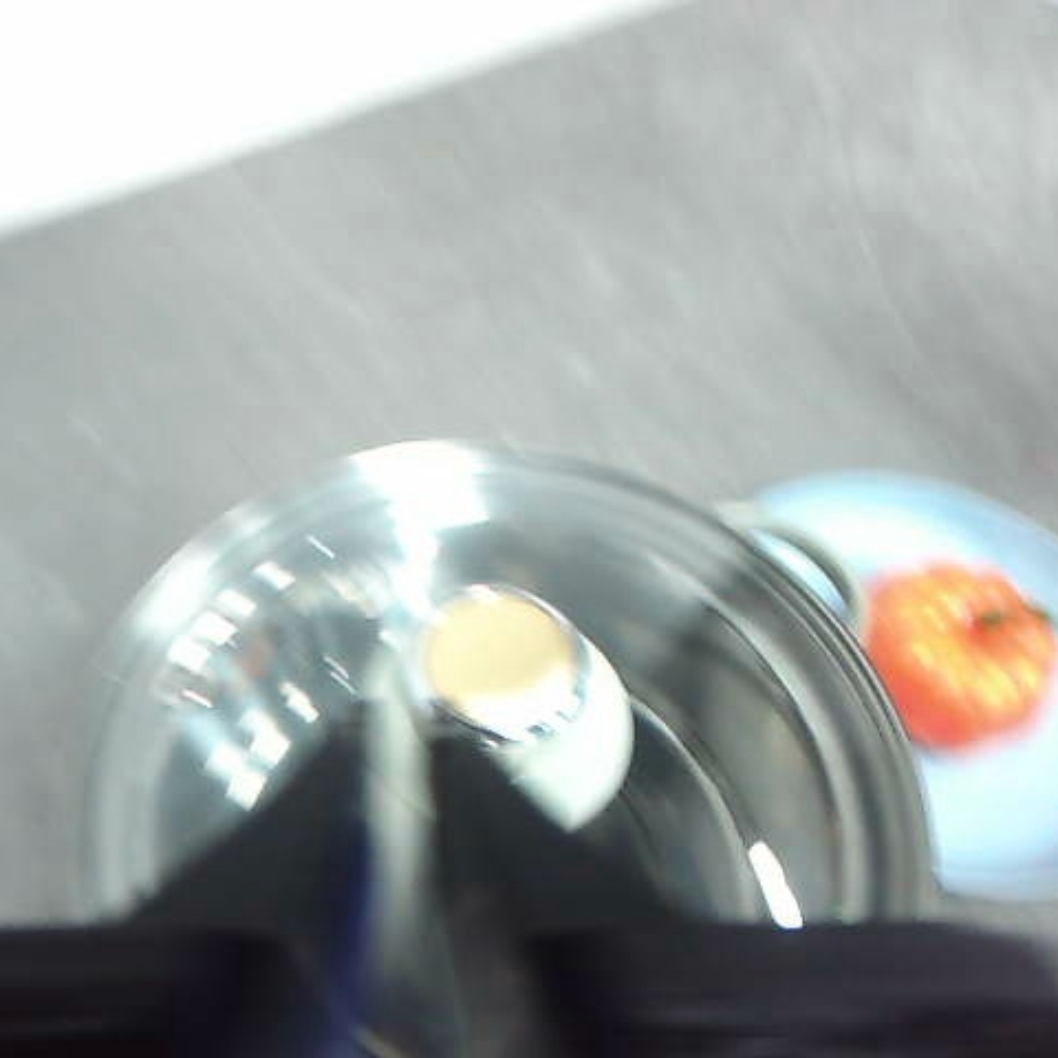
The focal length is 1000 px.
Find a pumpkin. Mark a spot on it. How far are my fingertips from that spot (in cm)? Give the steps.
Where the fingertips would meet: at (408, 771), depth ≈ 12.3 cm
Pumpkin: at (962, 649), depth ≈ 40.3 cm
Ahead = object depth - fingertip depth = 40.3 - 12.3 = 28.0 cm
Right of the fingertips ≈ 22.4 cm
Down from the fingertips ≈ 1.8 cm
Total distance = sqrt(ahead^2 + right^2 + down^2) = sqrt(28.0^2 + 22.4^2 + 1.8^2) = 35.9 cm
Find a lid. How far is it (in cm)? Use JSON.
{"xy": [254, 640], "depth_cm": 34.2}
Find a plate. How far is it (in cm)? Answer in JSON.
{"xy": [1023, 818], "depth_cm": 41.3}
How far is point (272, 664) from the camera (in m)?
0.346
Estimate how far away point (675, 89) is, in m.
0.793
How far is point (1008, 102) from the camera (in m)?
0.762
